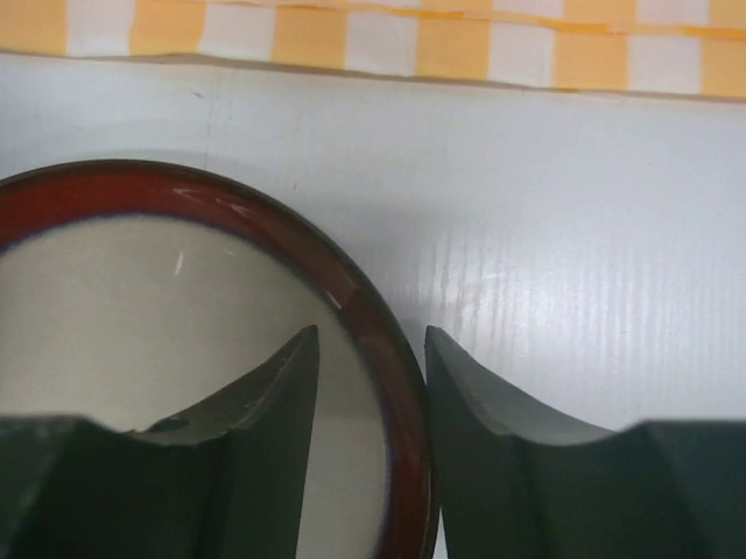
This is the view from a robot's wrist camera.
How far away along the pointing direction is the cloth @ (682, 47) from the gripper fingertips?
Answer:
~8.5 cm
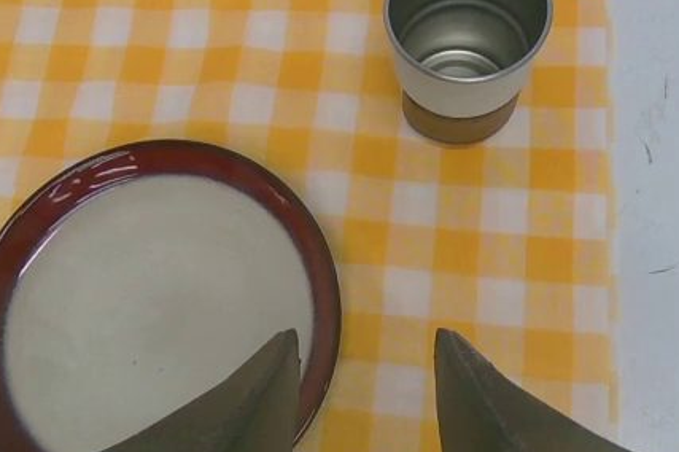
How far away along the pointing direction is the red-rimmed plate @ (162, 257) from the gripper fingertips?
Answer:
~14.4 cm
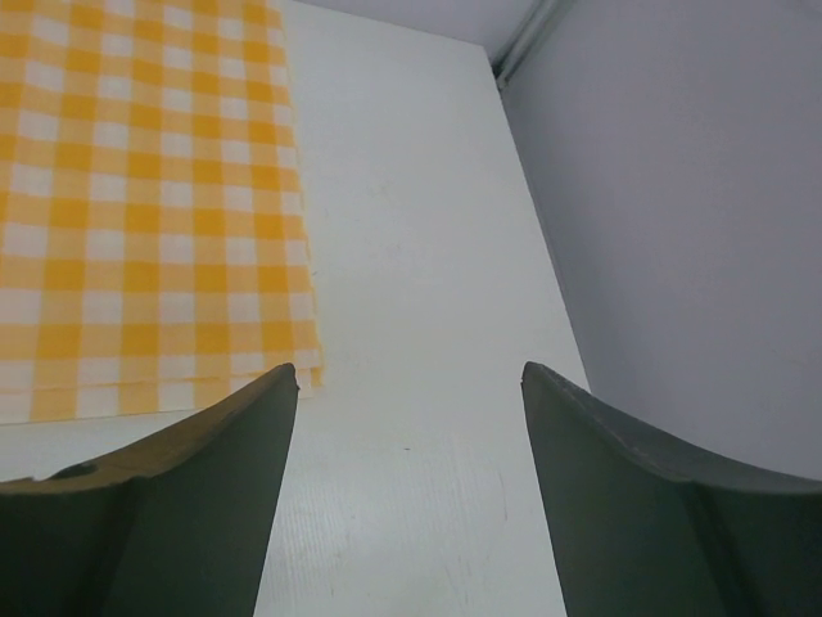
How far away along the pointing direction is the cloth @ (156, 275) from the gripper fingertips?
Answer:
~19.2 cm
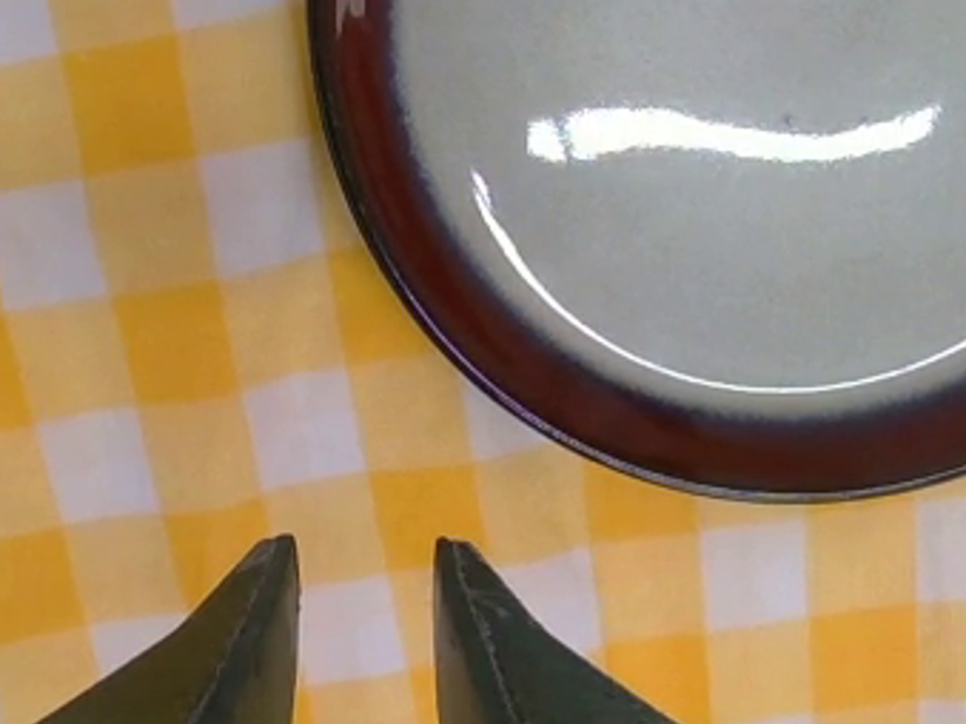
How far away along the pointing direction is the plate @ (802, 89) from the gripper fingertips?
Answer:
~11.7 cm
